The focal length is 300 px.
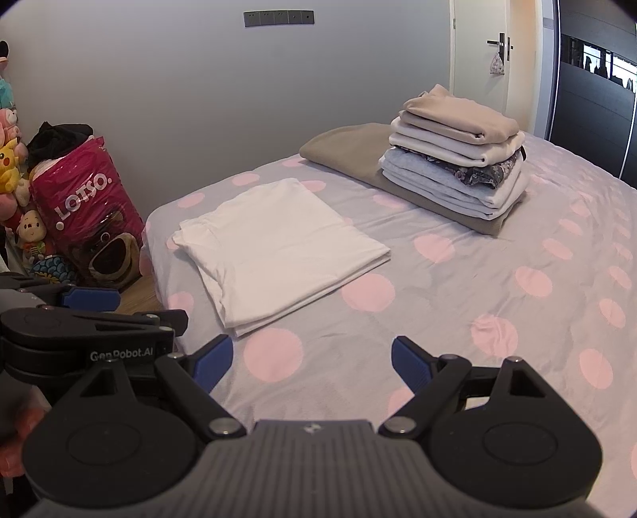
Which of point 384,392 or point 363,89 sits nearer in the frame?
point 384,392

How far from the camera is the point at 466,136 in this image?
16.32 inches

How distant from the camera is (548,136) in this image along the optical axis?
5.299 feet

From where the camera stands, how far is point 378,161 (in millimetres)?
641

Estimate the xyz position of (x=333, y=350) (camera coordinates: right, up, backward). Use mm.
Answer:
(21, -93, -339)

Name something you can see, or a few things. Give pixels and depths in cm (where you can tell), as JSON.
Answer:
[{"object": "tan blanket", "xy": [346, 147], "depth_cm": 69.9}, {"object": "dark wardrobe", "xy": [589, 87]}, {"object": "white garment", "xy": [278, 243], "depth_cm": 49.3}, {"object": "pink LOTSO bag", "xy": [87, 211], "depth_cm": 90.2}, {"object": "door", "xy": [477, 59], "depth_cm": 153.4}]

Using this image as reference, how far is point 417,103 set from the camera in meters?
0.47

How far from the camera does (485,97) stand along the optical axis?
1679 mm

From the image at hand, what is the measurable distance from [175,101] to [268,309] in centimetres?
126.8

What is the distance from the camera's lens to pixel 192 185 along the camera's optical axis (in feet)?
4.67

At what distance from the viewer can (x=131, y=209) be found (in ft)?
3.65

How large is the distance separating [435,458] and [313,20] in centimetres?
182.9

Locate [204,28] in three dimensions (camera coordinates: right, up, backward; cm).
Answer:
(-51.7, 112.1, -97.7)

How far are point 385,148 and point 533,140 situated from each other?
98.3 centimetres

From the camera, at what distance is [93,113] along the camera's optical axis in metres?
0.92

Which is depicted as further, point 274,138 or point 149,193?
point 274,138

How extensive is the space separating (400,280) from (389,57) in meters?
1.92

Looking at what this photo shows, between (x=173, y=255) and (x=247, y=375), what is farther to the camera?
(x=173, y=255)
